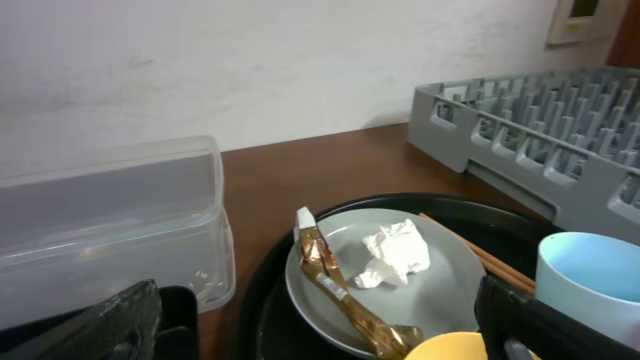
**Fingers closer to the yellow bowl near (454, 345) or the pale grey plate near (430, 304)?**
The yellow bowl — that one's closer.

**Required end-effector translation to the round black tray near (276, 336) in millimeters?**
Shift 37 mm to the left, 168 mm down and 118 mm forward.

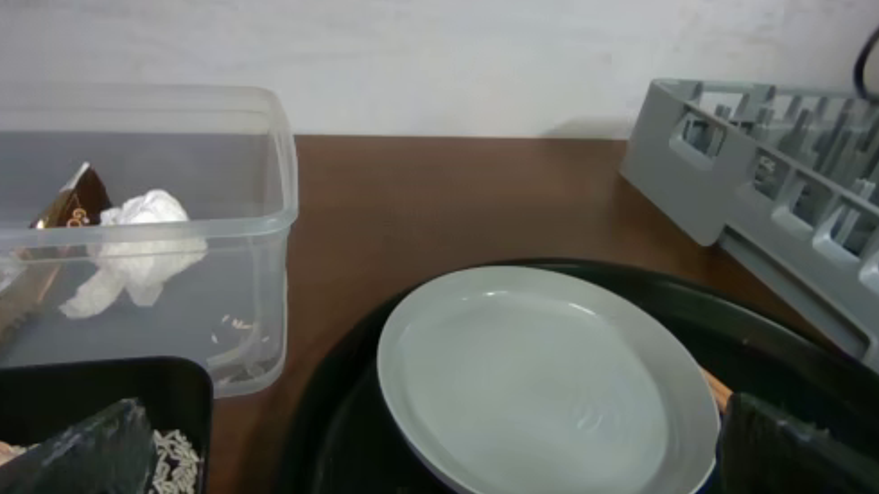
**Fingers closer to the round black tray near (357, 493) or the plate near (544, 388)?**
The round black tray — that one's closer.

